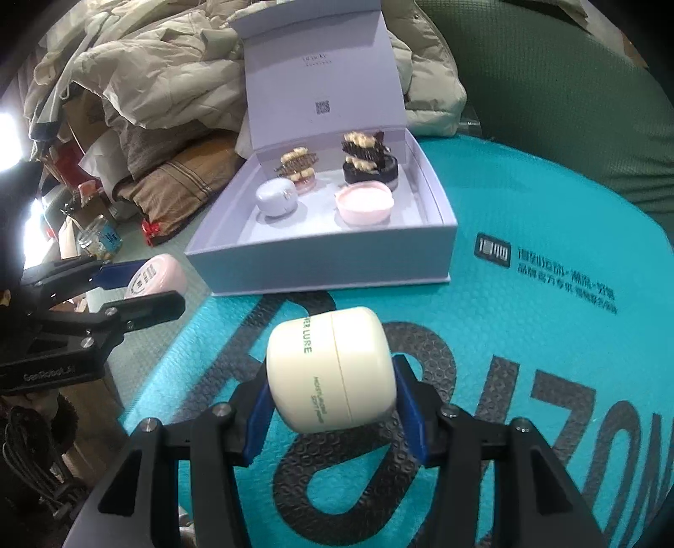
1. Which one is closer up, the spot at pixel <498, 389> or the spot at pixel <274, 116>?
The spot at pixel <498, 389>
2. Which one is closer up, the spot at pixel <398, 311> or the spot at pixel <358, 78>?
The spot at pixel <398, 311>
3. Which one is closer up, the spot at pixel <481, 257> or the spot at pixel <339, 346>?
The spot at pixel <339, 346>
4. The spot at pixel <464, 236> — depth?
Roughly 23.2 centimeters
5. Between the spot at pixel <339, 346> and the spot at pixel <498, 389>, how far is it?
Roughly 13.0 centimeters
